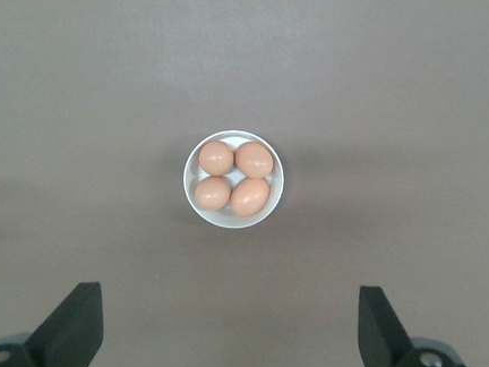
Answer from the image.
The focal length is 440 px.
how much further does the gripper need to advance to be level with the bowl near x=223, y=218 365mm.
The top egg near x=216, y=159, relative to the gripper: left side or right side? Left.
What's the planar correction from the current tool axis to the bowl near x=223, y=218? 34mm to the left; 81mm down.
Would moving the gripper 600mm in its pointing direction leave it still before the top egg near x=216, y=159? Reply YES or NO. NO.
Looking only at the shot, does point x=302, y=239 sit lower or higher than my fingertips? Higher.
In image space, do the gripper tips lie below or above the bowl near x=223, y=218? Below.
